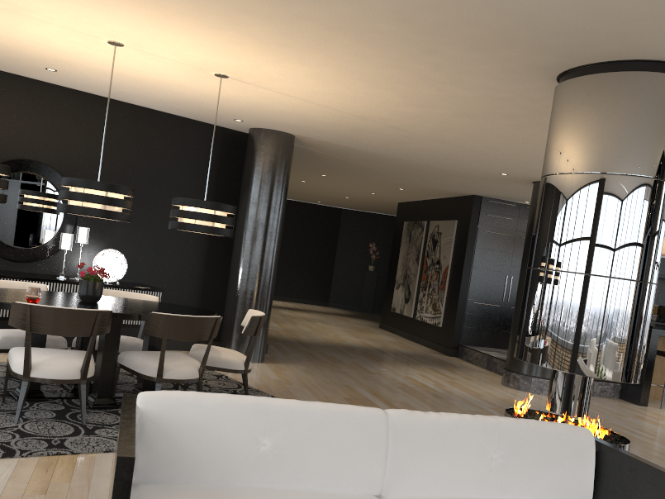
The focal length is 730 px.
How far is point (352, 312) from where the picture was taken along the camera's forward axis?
19108 millimetres

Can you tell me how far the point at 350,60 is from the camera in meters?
5.14

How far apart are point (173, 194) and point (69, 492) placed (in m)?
5.28

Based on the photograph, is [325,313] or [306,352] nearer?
[306,352]

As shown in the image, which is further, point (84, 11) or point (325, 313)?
point (325, 313)

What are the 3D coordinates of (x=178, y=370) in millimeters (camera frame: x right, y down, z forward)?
(-1139, 899, 5394)

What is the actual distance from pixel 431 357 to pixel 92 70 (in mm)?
7017

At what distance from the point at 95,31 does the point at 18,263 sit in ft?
10.5

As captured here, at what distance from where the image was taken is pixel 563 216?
14.5ft

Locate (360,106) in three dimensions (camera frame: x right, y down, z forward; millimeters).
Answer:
(252, -1269, 6573)

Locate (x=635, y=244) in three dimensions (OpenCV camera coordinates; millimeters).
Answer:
(1734, -30, 4139)

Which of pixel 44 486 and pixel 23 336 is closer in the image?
pixel 44 486

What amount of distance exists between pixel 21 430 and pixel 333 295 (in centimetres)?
1563

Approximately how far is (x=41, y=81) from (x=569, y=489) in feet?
21.9

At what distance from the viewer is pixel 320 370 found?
8.73m

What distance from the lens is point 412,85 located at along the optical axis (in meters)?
5.56

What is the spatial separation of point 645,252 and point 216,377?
4.47 m

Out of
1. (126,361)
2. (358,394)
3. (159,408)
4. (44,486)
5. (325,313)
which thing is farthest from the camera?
(325,313)

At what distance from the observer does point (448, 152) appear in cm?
834

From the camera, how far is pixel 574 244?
432 centimetres

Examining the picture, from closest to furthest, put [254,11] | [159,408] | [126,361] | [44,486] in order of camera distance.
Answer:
[159,408], [44,486], [254,11], [126,361]

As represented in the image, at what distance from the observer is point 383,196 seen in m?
14.8

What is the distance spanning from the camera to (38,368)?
4.80m
